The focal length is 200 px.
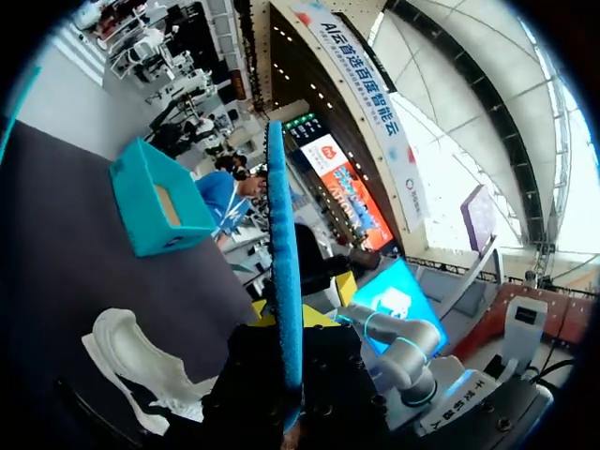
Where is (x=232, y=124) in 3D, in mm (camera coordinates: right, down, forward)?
(-2510, -4018, 6481)

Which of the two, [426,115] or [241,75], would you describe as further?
[241,75]

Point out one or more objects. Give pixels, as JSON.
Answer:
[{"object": "insole", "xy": [283, 272]}, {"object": "shoe", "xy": [132, 360]}]

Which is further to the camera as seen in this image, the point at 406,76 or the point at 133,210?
the point at 406,76

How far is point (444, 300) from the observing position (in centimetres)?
173.4

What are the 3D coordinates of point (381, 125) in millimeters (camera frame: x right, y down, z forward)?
(2491, -3146, 4986)

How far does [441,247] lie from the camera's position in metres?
4.940

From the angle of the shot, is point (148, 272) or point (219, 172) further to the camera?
point (219, 172)

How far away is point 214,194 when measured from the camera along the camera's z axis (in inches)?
53.41

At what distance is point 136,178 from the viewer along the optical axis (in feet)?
1.216

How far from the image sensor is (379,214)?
21.467 ft

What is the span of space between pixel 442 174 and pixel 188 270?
6044 millimetres

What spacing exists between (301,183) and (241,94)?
434.6 centimetres

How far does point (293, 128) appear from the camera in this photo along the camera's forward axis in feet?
21.854

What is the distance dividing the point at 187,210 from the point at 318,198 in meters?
6.263

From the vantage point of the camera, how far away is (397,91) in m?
4.245

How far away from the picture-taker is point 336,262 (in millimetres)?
282

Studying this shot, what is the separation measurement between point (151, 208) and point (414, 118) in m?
6.259
